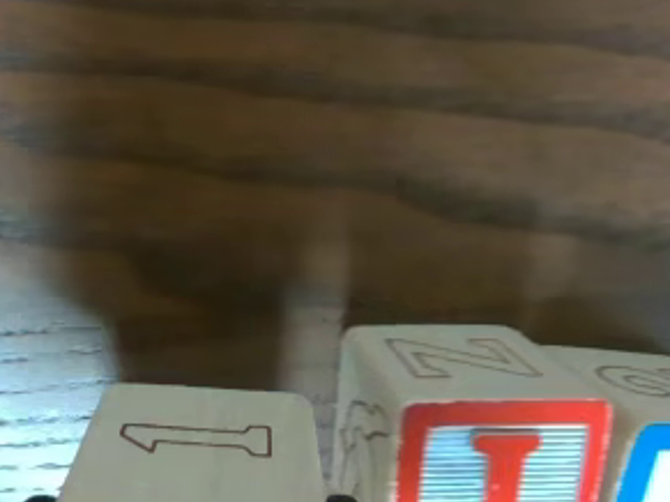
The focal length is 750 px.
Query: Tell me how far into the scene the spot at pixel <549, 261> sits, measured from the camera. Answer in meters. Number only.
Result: 0.136
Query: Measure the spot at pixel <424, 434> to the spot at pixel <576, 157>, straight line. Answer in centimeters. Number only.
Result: 5.6
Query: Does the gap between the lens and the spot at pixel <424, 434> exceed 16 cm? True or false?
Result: False.
